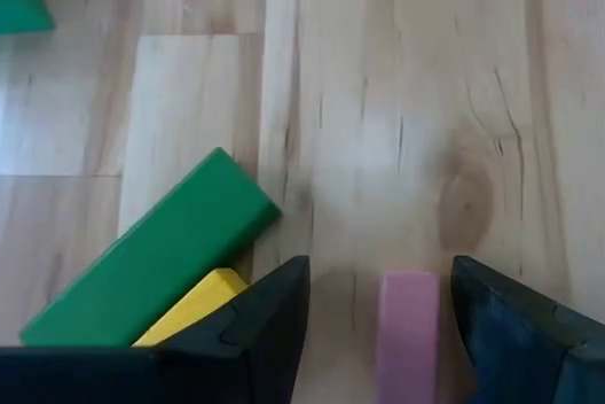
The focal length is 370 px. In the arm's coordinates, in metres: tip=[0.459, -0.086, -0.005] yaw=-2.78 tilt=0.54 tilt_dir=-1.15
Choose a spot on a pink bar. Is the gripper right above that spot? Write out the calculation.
Pink bar: pixel (409, 332)
Where the gripper would land: (384, 274)
Offset right in the image ≈ 0.007 m
Offset up in the image ≈ -0.016 m
Image right, in the arm's axes = (cos(yaw), sin(yaw)) = (cos(-2.78), sin(-2.78)) = (-0.935, -0.354)
Image up, in the arm's axes = (-sin(yaw), cos(yaw)) = (0.354, -0.935)
Move = offset right × image right + offset up × image up = 0.007 × (-0.935, -0.354) + (-0.016) × (0.354, -0.935) = (-0.012, 0.012) m
New position = tip + move = (0.459, -0.086) + (-0.012, 0.012) = (0.447, -0.074) m
Length of the move = √((-0.012)² + 0.012²) = 0.017 m
Lined up (within 0.02 m)? 0.017 < 0.02, so yes
